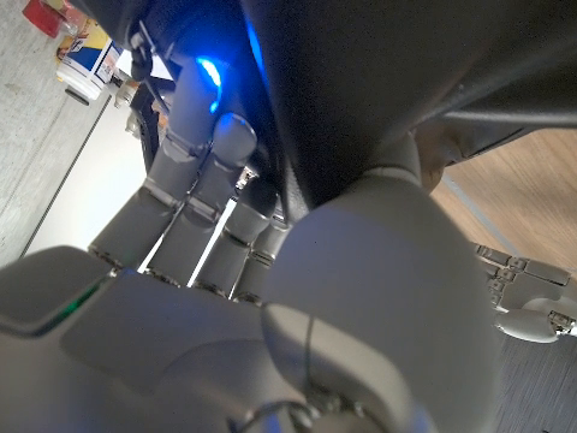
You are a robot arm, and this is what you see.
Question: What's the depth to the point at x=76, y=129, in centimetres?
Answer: 155.7 centimetres

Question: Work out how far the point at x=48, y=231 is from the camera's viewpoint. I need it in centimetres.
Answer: 185.3 centimetres

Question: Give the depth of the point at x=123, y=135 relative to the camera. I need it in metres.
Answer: 2.018 metres

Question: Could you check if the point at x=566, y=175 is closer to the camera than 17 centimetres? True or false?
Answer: false

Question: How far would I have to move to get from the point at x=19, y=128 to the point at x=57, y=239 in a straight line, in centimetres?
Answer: 133.4 centimetres

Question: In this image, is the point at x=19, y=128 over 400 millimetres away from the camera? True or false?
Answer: true

